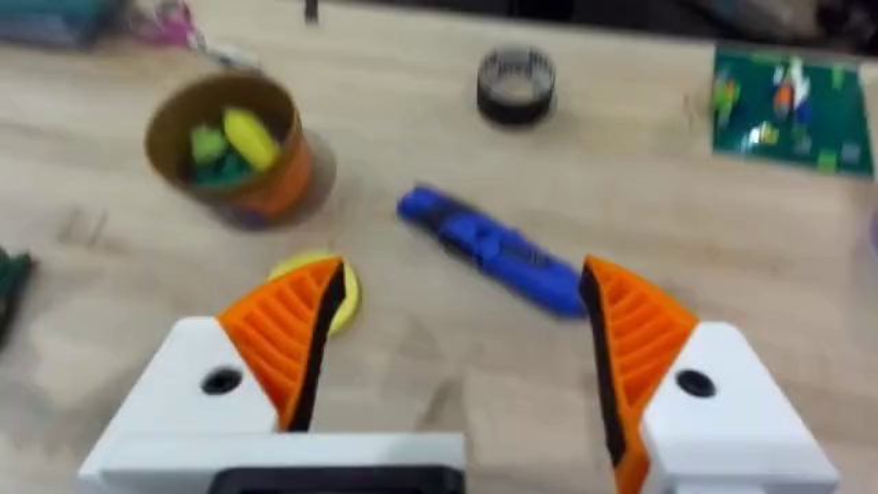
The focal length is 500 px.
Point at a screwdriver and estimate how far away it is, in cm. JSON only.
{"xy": [494, 250], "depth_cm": 45.1}
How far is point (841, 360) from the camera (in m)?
0.440
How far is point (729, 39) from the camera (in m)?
1.880
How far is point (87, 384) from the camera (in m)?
0.452
